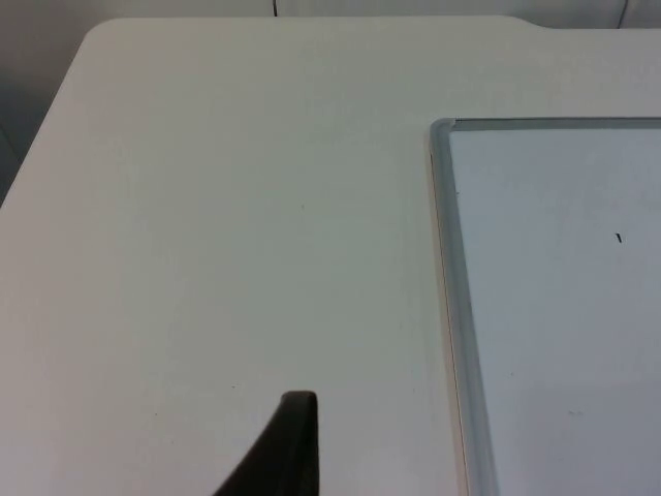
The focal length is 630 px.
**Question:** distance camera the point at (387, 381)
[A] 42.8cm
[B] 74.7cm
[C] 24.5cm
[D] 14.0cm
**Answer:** [A]

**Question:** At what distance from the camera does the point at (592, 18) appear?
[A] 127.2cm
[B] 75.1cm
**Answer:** [B]

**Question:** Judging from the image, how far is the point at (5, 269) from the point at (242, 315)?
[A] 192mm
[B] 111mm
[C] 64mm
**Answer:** [A]

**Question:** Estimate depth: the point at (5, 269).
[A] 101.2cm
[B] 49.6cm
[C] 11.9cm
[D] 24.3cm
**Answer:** [B]

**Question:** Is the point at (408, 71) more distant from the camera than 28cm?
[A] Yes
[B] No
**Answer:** [A]

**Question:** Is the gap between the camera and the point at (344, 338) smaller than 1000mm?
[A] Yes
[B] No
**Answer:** [A]

